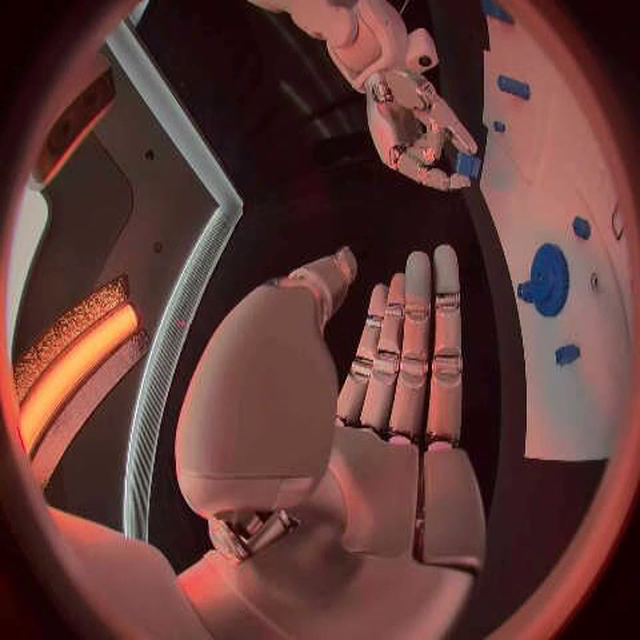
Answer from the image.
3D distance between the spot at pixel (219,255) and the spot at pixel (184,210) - 48.8 centimetres
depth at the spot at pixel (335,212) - 92.3 centimetres
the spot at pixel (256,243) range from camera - 119.7 centimetres
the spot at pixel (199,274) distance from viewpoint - 129.6 centimetres
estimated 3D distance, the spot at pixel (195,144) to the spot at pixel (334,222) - 164.6 centimetres
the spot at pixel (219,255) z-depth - 143.5 centimetres
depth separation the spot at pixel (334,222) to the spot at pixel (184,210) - 30.1 centimetres
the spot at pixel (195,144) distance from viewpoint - 116.2 centimetres
